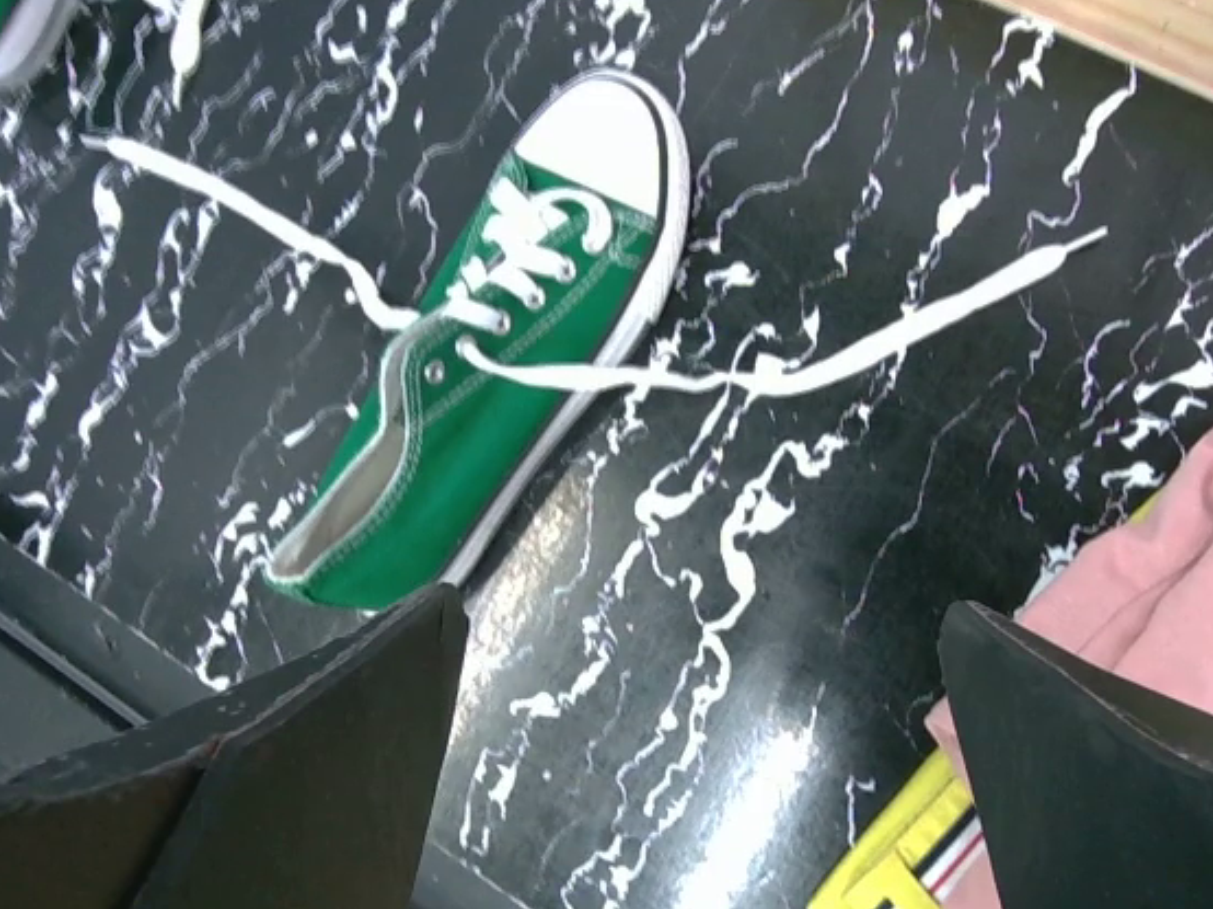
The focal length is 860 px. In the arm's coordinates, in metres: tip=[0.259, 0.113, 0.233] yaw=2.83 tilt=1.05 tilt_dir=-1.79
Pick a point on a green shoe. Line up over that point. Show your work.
Green shoe: pixel (559, 272)
Spot straight below the gripper: (789, 639)
Gap right in the picture ≈ -0.086 m
Gap up in the picture ≈ 0.149 m
Picture right, in the arm's axes = (cos(yaw), sin(yaw)) = (cos(2.83), sin(2.83)) = (-0.952, 0.307)
Picture up, in the arm's axes = (-sin(yaw), cos(yaw)) = (-0.307, -0.952)
Move = gap right × picture right + gap up × picture up = -0.086 × (-0.952, 0.307) + 0.149 × (-0.307, -0.952) = (0.036, -0.168) m
Goal = tip + move = (0.259, 0.113) + (0.036, -0.168) = (0.295, -0.055) m
Distance to move = √(0.036² + (-0.168)²) = 0.172 m
Already lined up (within 0.02 m)? 0.172 ≥ 0.02, so no
